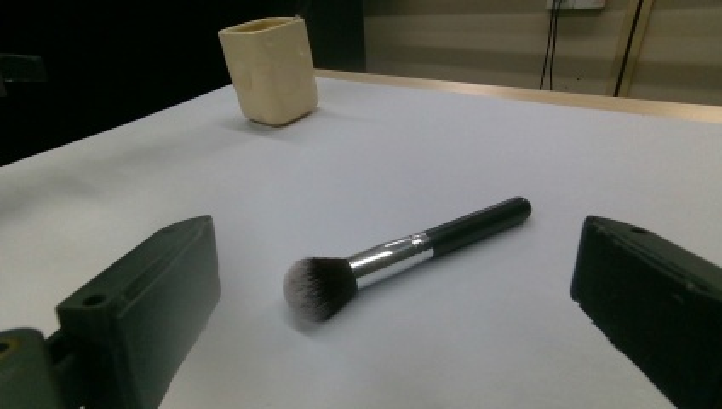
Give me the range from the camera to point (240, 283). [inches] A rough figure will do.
9 in.

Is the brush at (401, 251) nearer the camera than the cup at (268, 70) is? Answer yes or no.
Yes.

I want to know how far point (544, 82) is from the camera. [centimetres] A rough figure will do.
137 cm.

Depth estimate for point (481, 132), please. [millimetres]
365 mm.

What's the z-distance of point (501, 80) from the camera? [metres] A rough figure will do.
1.46 m.

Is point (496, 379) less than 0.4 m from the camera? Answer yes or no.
Yes.

